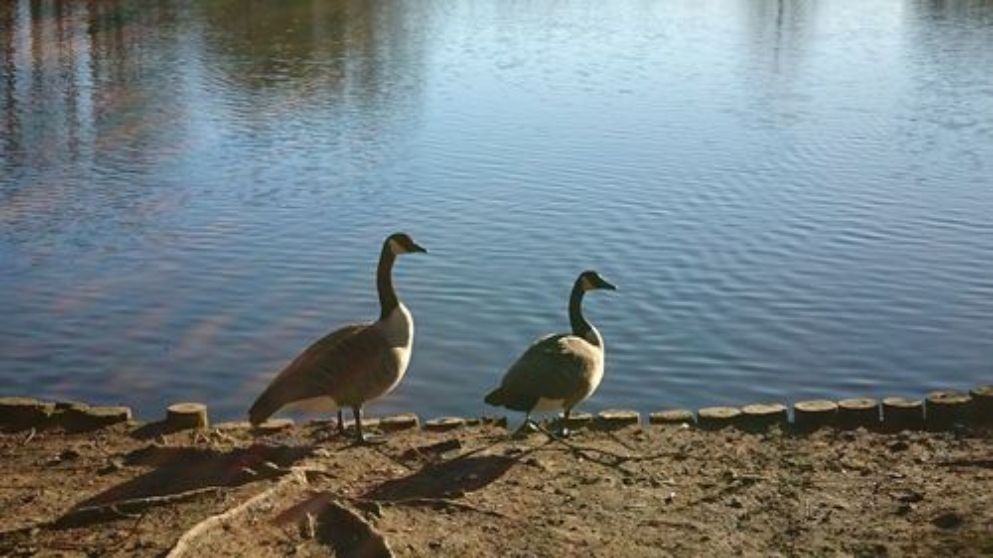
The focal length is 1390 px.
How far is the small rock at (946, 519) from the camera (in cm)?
746.5
